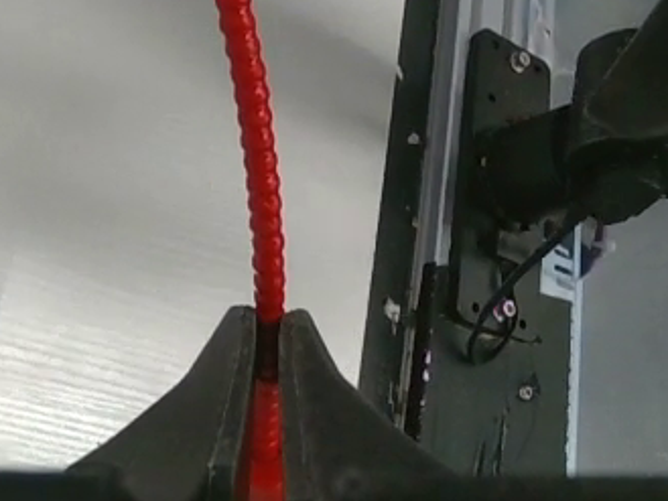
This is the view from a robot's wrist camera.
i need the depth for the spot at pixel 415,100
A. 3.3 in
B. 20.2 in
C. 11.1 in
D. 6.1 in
B.

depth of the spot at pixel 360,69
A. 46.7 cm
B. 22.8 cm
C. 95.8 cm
A.

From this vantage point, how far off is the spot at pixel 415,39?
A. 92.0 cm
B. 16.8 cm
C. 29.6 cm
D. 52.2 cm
D.

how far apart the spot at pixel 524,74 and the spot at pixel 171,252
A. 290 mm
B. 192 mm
A.

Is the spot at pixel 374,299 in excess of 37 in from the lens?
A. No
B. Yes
A.

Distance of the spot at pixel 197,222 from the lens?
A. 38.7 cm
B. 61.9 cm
A.

